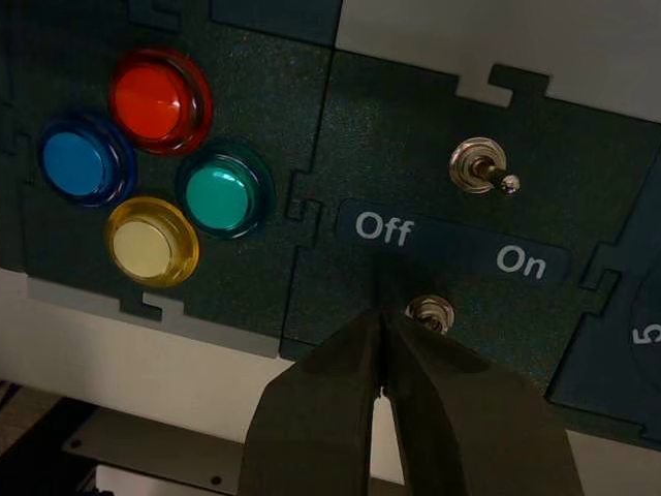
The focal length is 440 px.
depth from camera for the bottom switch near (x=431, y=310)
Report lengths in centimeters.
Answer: 14.8 cm.
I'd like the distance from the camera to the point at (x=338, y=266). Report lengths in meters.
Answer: 0.151 m.
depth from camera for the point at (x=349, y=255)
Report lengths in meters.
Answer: 0.149 m.
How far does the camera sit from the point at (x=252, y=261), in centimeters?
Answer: 15.5 cm.
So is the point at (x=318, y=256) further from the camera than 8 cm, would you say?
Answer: Yes.
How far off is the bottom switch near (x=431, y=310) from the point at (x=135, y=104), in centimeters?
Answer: 11.3 cm.
